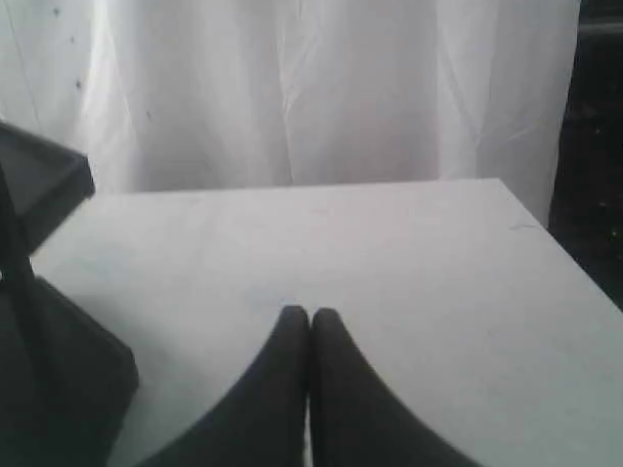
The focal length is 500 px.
What distance is the white curtain near (291, 79) from the camera at? Roughly is fine. Use a full sentence. The distance between the lens and the white curtain near (291, 79) is 69 centimetres.
The table near (392, 244) nearer to the lens than the spot at pixel (0, 136)? Nope.
Looking at this photo, what's the depth of the spot at pixel (123, 447)? Roughly is fine. Use a full sentence. The camera sees the spot at pixel (123, 447) at a depth of 33 centimetres.
Between the spot at pixel (318, 208) and the spot at pixel (134, 129), which is further from where the shot was taken? Use a full sentence. Of the spot at pixel (134, 129) and the spot at pixel (318, 208), the camera is farther from the spot at pixel (134, 129).
camera to the spot at pixel (388, 73) distance pls
Roughly is fine. Use a full sentence. Looking through the camera, the spot at pixel (388, 73) is about 68 centimetres away.
Guess how far the spot at pixel (219, 315) is from the lens. Roughly is fine. Use a full sentence. The estimated depth of the spot at pixel (219, 315) from the camera is 44 centimetres.
